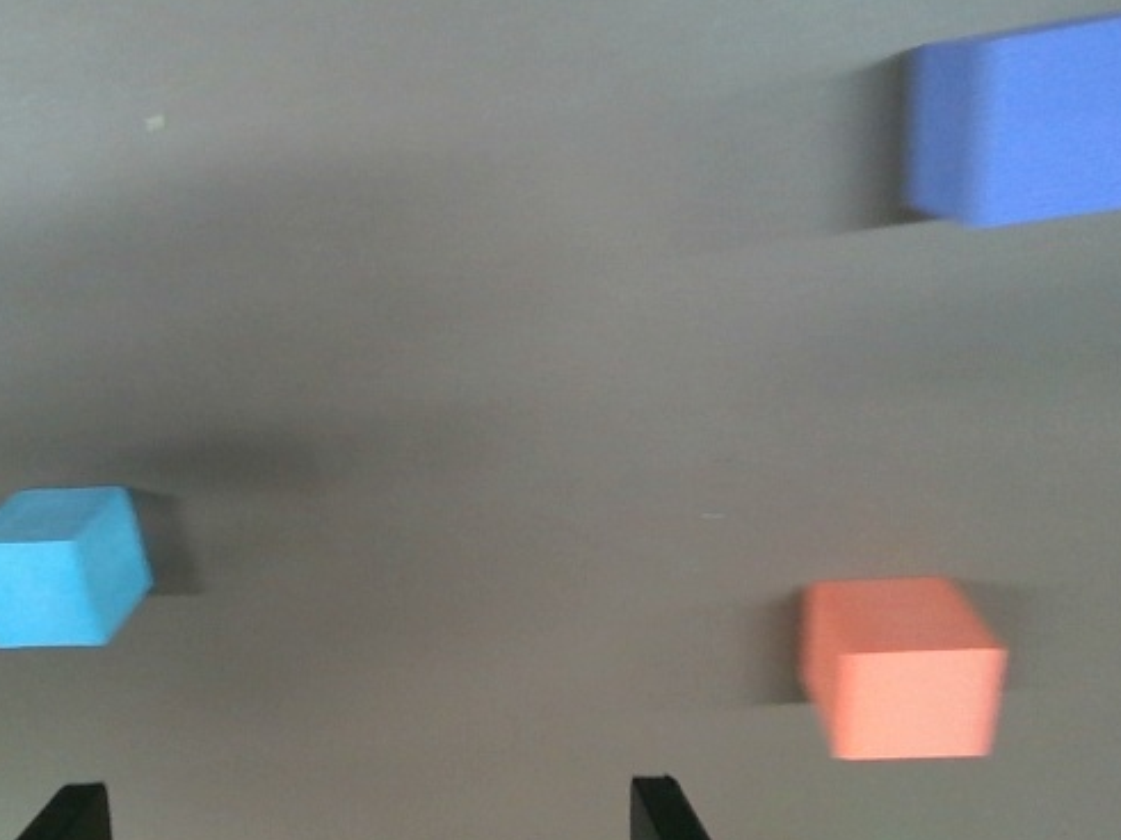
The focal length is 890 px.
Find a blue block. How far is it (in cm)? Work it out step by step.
Position in the image: (1030, 126)
Endpoints: (1019, 32), (1044, 218)
Apparent size = sqrt((1044 - 1019)^2 + (218 - 32)^2) = 188 px
Actual size ≈ 6.1 cm
Distance = focal length * actual size / apparent size = 890 * 6.1 / 188 = 28.9 cm
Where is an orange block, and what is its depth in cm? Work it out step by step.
Position in the image: (905, 665)
Endpoints: (900, 580), (905, 756)
Apparent size = sqrt((905 - 900)^2 + (756 - 580)^2) = 176 px
Actual size ≈ 8.2 cm
Distance = focal length * actual size / apparent size = 890 * 8.2 / 176 = 41.5 cm
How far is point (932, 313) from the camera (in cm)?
37.6
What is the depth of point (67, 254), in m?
0.407
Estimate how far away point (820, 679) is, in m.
0.424
